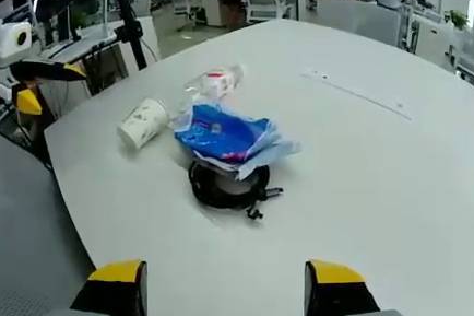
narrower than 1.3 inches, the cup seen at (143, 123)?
No.
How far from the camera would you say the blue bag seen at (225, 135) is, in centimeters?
Depth: 32.3 centimeters.
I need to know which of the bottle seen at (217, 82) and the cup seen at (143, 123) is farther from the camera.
The more distant is the bottle.
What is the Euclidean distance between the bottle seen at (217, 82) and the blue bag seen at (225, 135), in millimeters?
The distance is about 163 millimeters.
